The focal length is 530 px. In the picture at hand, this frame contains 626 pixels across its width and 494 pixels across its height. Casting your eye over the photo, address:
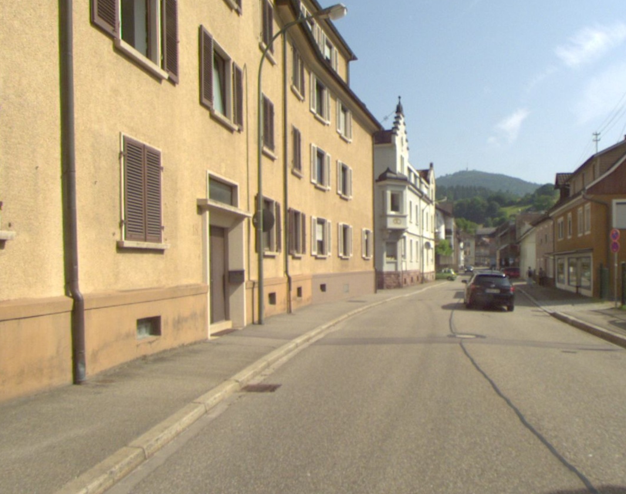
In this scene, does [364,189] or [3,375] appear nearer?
[3,375]

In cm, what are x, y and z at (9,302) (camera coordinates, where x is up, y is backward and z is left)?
(-59, -589, 316)

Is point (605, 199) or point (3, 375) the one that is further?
point (605, 199)

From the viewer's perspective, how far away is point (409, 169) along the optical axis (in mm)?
44805

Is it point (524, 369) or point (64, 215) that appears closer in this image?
point (64, 215)

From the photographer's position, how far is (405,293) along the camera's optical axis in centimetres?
3363

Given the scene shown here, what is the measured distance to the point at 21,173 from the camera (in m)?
6.18

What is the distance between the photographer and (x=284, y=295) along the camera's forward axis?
16611 mm

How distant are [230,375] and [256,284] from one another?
5.96 metres

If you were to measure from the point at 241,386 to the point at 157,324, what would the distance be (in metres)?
2.12

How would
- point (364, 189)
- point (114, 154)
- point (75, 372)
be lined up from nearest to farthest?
point (75, 372), point (114, 154), point (364, 189)

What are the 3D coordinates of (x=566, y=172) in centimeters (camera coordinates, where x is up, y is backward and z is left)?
(545, -3833, -1892)

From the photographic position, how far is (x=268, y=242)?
1594 centimetres

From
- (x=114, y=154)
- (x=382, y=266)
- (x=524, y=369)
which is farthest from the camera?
(x=382, y=266)

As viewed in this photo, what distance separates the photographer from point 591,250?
82.8 ft

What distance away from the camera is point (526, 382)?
24.5ft

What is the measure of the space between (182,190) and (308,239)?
10834 mm

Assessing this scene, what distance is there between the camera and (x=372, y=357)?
1008 centimetres

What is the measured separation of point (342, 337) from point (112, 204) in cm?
711

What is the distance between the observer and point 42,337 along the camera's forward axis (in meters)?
6.26

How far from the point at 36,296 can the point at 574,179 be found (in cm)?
3486

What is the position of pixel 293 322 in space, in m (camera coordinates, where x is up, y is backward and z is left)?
(-2.18, -15.17, 0.48)

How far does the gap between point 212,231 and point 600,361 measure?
27.4 feet
